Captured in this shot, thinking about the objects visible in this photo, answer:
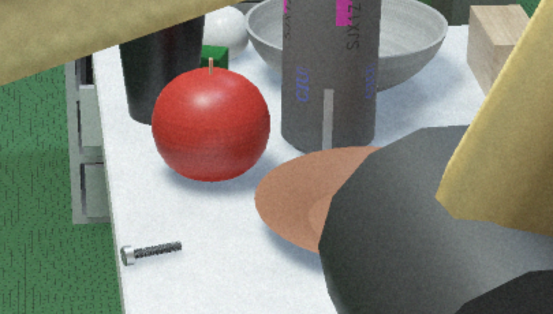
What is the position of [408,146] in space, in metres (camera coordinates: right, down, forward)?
(0.039, -0.003, 0.402)

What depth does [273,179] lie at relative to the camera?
2.716 feet

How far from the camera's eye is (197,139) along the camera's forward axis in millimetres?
816

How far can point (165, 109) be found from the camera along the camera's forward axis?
827 mm

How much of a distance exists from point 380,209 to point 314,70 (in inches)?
18.88

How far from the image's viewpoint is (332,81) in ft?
2.83

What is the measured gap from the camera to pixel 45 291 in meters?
2.04

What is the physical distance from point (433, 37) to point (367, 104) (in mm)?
148

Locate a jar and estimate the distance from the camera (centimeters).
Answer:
(332,58), 85.5 centimeters

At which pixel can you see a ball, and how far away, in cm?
[225,30], 101.7 cm

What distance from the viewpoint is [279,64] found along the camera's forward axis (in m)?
0.96

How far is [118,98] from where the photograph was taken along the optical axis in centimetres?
97.3

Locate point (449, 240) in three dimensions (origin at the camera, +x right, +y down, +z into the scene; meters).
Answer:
(0.045, 0.022, 0.356)

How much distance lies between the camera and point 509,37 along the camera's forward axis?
970 mm

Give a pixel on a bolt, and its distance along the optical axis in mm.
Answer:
(148, 251), 763 mm
